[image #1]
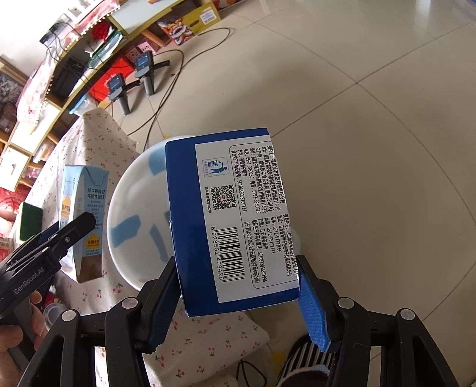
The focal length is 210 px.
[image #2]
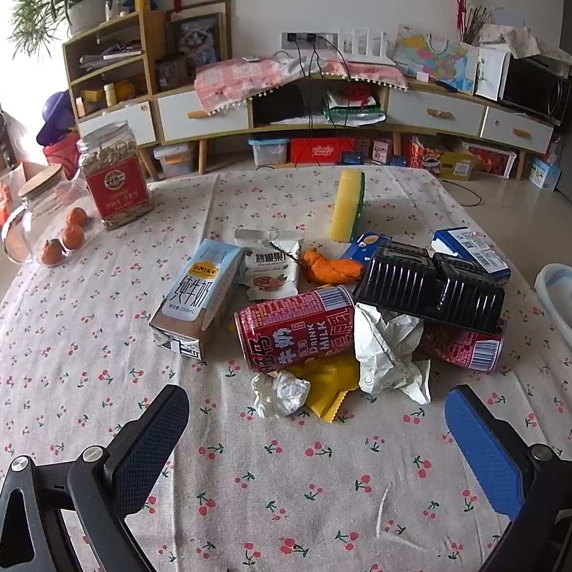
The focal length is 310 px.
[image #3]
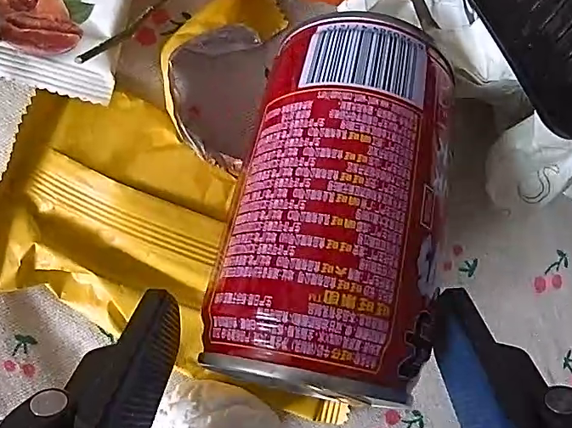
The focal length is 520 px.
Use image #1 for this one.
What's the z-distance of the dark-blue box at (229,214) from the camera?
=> 4.0 inches
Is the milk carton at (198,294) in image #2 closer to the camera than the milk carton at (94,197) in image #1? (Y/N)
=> N
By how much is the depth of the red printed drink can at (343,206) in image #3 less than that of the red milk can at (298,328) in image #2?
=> 4.3 inches
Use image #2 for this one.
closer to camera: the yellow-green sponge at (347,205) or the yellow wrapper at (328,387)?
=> the yellow wrapper
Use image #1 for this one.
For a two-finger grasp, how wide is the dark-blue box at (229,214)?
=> 2.3 inches
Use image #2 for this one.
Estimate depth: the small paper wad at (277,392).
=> 8.4 inches
